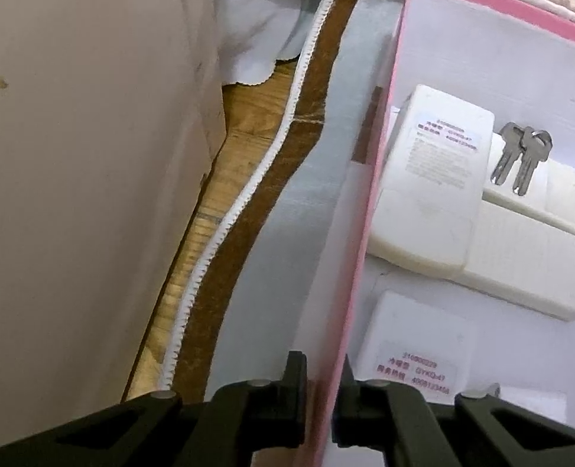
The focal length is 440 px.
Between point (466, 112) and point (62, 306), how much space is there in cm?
24.2

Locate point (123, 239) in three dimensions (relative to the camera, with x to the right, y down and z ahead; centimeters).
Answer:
(-6.9, 0.2, 17.6)

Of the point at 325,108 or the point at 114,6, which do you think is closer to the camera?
the point at 114,6

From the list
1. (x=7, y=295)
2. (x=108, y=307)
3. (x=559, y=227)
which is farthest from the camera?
(x=559, y=227)

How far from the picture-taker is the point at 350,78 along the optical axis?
29.5 cm

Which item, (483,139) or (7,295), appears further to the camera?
(483,139)

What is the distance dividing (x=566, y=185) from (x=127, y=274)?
270 millimetres

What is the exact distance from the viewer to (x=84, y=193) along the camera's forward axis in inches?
5.51

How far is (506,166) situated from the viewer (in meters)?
0.251

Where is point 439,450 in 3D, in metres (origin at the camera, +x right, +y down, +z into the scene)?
(0.026, 0.037, 0.065)

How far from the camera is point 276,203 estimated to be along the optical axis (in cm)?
25.3

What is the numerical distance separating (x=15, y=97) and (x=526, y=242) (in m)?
0.250

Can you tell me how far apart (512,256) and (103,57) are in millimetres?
220

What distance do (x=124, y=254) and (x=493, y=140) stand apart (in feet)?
0.760

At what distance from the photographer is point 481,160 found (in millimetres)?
232

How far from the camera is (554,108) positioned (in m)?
0.246

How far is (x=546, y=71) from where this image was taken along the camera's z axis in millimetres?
226

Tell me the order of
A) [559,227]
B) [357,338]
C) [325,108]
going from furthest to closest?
[325,108]
[559,227]
[357,338]

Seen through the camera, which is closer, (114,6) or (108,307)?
(114,6)

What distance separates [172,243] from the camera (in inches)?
9.04

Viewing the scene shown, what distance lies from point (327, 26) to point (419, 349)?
23.2cm

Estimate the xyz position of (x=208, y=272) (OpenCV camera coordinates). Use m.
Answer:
(-0.042, 0.021, 0.232)

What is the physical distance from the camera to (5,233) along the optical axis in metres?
0.104
